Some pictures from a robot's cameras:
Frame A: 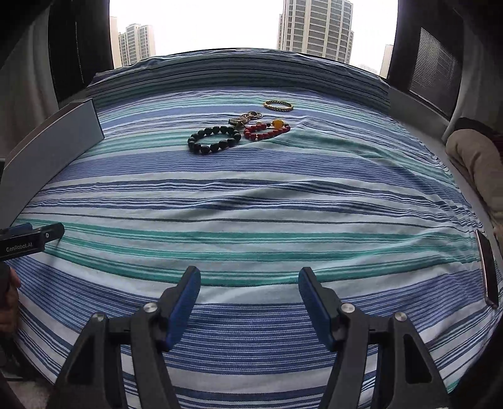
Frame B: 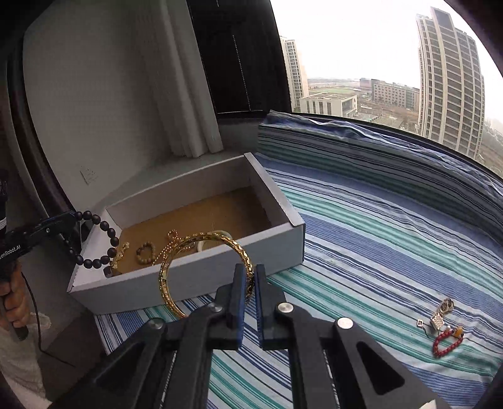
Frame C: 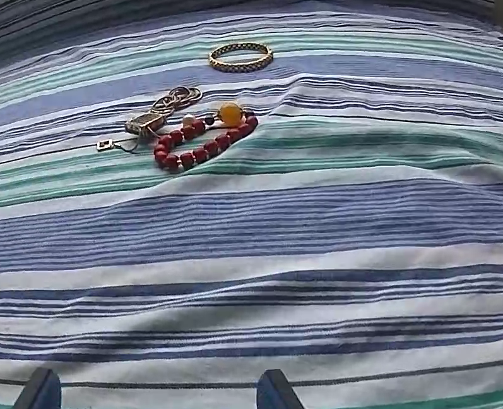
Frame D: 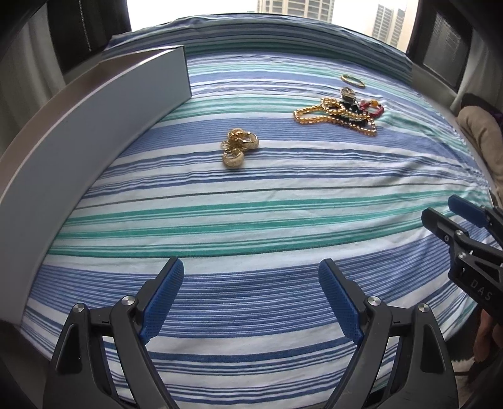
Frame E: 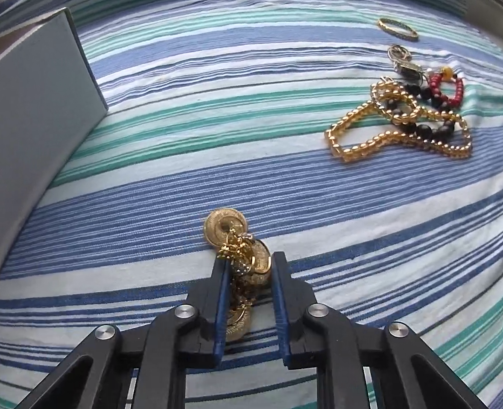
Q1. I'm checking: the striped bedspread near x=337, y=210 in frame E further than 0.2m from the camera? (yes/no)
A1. No.

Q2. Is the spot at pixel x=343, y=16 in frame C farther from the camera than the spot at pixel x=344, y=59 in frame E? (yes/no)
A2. Yes.

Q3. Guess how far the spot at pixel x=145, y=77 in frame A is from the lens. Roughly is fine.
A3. 0.46m.

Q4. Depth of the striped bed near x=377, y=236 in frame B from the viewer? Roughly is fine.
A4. 0.34m.

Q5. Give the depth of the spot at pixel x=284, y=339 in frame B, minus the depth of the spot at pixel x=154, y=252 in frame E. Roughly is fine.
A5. -0.07m.

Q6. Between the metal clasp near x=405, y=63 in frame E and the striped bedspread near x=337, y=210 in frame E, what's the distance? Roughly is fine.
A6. 0.20m.

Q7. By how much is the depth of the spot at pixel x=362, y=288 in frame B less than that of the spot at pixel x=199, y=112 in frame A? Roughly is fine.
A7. 0.08m.

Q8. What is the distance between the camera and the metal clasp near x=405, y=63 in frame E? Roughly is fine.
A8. 0.21m.

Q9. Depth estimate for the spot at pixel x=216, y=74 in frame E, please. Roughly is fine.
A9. 0.20m.

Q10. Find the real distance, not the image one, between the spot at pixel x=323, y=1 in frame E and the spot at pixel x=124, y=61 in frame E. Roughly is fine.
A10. 0.32m.

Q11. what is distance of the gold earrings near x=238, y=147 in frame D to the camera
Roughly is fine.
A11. 0.21m.

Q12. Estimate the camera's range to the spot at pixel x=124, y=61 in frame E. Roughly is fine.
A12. 0.23m.

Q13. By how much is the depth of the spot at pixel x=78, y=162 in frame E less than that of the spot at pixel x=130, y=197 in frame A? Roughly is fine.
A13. 0.03m.

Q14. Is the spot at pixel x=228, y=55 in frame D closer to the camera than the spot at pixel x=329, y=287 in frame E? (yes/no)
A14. No.

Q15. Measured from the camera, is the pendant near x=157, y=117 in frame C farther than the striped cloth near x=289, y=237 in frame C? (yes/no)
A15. Yes.

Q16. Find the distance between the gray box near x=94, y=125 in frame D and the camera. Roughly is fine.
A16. 0.15m.

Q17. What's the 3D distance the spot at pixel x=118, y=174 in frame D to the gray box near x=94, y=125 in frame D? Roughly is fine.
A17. 0.07m.

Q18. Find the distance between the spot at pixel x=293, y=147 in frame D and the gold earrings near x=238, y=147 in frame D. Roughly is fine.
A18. 0.06m.

